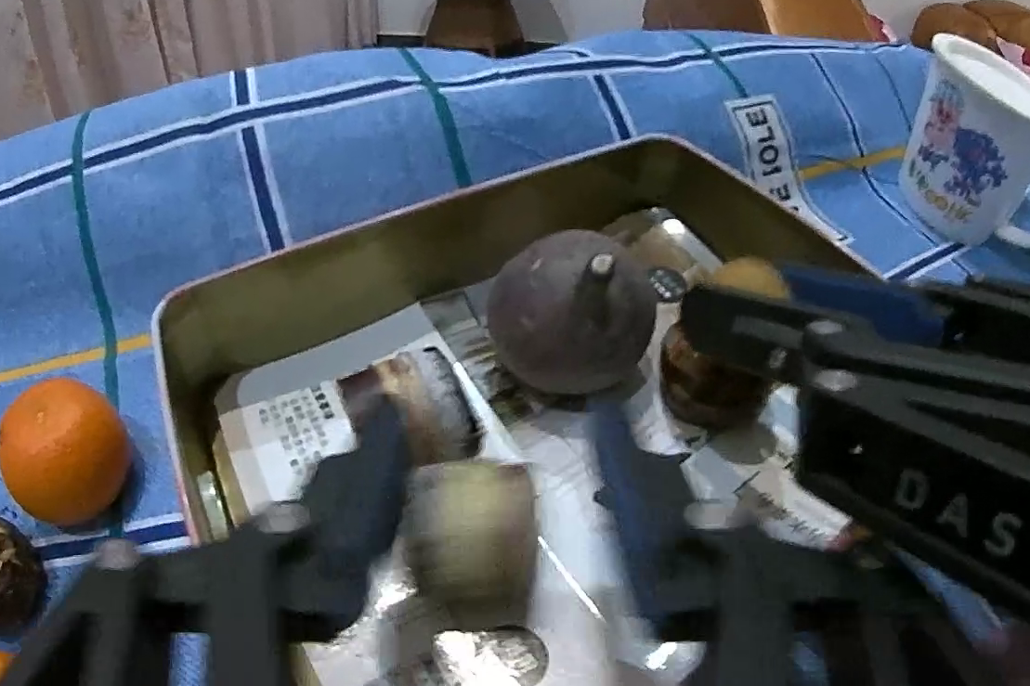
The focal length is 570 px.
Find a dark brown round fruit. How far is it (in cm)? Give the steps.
Location: (570, 307)
Opposite edges: (509, 370), (633, 258)
Size in pixels = sqrt((633 - 509)^2 + (370 - 258)^2) = 167 px
Physical size: about 4.8 cm
Depth = focal length * physical size / size in pixels = 570 * 4.8 / 167 = 16.4 cm
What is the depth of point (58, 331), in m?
0.177
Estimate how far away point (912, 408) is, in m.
0.060
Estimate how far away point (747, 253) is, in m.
0.205
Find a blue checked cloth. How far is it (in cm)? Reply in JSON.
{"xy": [45, 245], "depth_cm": 17.8}
